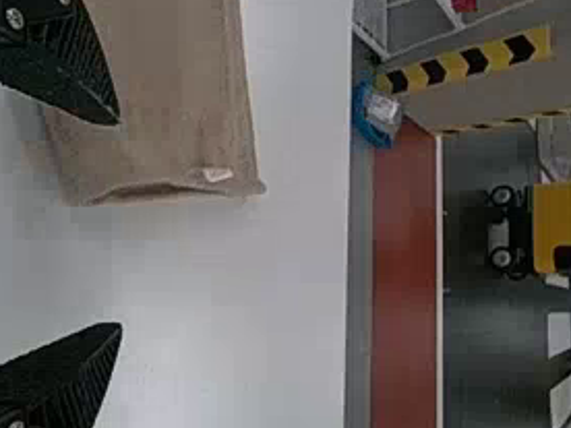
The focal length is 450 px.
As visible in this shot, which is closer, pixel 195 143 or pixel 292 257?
pixel 195 143

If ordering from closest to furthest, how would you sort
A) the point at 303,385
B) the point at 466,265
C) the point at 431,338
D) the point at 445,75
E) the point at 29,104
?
the point at 29,104
the point at 303,385
the point at 445,75
the point at 431,338
the point at 466,265

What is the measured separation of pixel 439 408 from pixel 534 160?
401.4 centimetres

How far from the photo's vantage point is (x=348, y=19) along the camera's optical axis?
1.759ft

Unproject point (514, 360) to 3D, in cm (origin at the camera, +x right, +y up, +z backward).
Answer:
(216.4, -139.1, -417.0)

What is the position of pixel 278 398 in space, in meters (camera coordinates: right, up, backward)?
(-0.006, -0.164, -0.395)

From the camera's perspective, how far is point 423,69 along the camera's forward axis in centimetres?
218.5

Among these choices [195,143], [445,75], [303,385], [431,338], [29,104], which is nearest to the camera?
[29,104]

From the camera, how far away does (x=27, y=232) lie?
9.76 inches

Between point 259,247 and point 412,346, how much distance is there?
2.350m

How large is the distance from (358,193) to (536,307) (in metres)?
4.127

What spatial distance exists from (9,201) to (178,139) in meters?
0.116

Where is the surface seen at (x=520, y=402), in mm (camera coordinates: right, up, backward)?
(2283, -1831, -4270)

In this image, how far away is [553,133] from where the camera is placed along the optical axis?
5.961 m

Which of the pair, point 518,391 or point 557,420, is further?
point 557,420

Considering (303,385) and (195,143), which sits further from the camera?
(303,385)

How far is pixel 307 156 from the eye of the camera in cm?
45.4

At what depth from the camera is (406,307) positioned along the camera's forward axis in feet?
8.108

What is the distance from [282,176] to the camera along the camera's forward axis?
0.420m

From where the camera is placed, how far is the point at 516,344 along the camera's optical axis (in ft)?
14.128

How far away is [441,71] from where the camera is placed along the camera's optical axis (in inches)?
84.21

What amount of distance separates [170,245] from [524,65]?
2.159 metres

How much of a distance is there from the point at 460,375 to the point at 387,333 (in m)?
1.141
